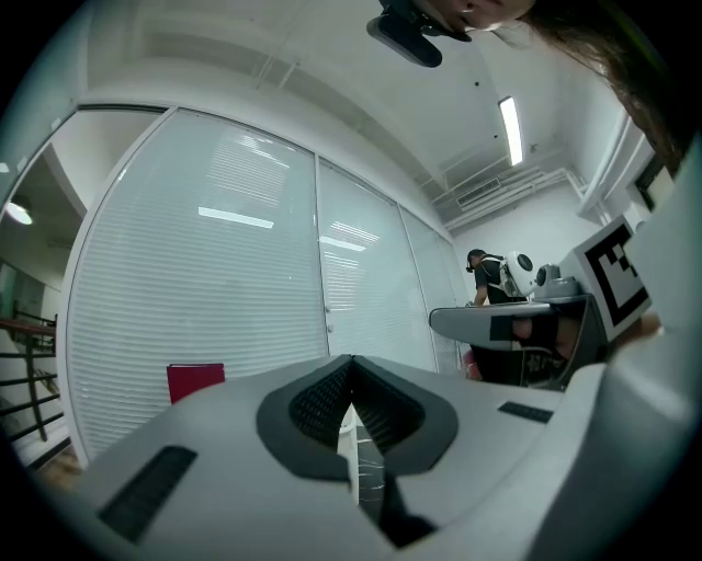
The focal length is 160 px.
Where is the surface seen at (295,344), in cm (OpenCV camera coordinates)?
(-23.4, 27.8, 64.5)

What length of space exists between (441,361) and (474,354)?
1.655 meters

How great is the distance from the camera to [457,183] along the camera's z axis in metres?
2.661

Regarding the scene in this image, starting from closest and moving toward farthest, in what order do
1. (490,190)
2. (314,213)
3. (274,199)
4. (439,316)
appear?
1. (439,316)
2. (274,199)
3. (314,213)
4. (490,190)

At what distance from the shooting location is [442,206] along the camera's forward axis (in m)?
3.214

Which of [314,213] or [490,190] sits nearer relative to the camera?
[314,213]

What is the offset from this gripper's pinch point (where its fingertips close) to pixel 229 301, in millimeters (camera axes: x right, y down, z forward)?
(-459, 34, 420)

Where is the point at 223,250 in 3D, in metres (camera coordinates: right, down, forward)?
(-0.510, -0.112, 0.557)

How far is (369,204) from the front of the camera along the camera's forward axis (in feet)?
4.551

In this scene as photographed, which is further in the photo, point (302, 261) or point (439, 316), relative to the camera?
point (302, 261)

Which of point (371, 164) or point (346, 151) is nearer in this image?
point (346, 151)

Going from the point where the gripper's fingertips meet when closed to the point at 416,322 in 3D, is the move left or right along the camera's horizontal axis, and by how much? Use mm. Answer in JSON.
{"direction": "right", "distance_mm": 523}

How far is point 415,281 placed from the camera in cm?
148.8

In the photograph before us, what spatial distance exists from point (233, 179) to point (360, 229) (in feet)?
2.789

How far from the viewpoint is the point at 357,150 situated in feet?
5.282

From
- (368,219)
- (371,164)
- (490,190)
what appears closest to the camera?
(368,219)

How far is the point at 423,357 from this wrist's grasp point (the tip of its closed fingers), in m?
1.382

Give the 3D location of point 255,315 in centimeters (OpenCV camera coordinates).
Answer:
(-37.2, 14.2, 57.8)

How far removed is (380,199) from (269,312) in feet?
4.811

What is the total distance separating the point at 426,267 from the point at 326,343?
1.446 meters

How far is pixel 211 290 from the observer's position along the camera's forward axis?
0.493m

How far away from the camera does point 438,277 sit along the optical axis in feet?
6.342

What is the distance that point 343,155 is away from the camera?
138.4cm

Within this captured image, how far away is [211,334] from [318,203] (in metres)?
0.892

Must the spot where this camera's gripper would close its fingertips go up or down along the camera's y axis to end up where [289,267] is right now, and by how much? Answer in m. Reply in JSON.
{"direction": "up", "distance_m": 0.102}

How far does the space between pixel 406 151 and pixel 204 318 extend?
119.66 inches

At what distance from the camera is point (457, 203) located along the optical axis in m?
2.866
